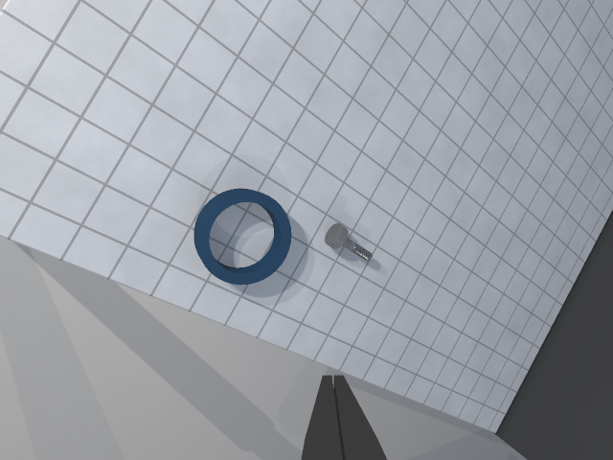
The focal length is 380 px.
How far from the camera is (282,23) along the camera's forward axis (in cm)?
39.0

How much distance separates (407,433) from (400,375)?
1.562m

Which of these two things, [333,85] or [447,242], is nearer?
[333,85]

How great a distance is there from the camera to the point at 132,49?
0.342m

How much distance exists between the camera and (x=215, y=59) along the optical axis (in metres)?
0.371

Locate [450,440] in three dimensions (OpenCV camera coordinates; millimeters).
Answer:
(759, 1108, 1986)

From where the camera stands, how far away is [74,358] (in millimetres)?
1188

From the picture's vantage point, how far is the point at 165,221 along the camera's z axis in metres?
0.380

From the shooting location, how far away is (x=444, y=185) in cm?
51.5

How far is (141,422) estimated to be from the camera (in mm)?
1310

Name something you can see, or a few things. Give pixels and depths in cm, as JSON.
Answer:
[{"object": "bolt", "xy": [340, 238], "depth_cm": 43.1}]

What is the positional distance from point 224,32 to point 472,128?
34.6 centimetres

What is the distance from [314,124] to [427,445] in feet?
6.631

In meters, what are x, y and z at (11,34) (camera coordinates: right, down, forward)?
(-0.240, -0.159, 0.306)

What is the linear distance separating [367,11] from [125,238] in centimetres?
35.7

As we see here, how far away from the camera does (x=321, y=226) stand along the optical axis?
0.451 m

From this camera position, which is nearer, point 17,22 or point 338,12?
point 17,22
